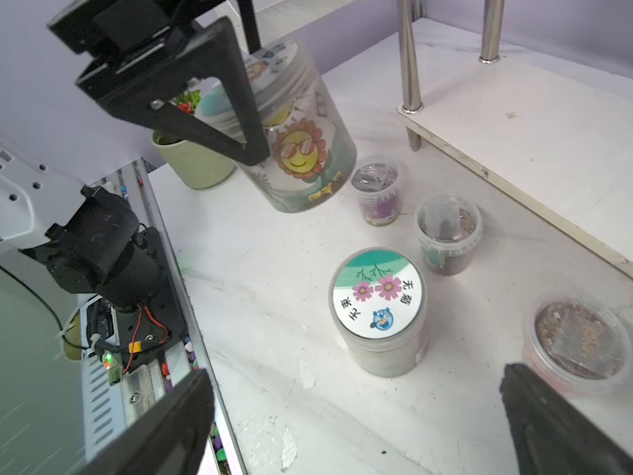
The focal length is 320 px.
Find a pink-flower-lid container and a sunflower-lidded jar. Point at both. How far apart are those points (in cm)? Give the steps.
Pink-flower-lid container: at (377, 289), depth: about 27.0 cm
Sunflower-lidded jar: at (308, 167), depth: about 21.5 cm
Difference across the image: about 10.4 cm
Depth difference = 27.0 - 21.5 = 5.5 cm
Straight-line distance = sqrt(difference across the image^2 + depth difference^2) = sqrt(10.4^2 + 5.5^2) = 11.8 cm
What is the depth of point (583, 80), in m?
0.525
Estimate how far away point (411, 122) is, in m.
0.443
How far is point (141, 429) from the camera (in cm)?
7.3
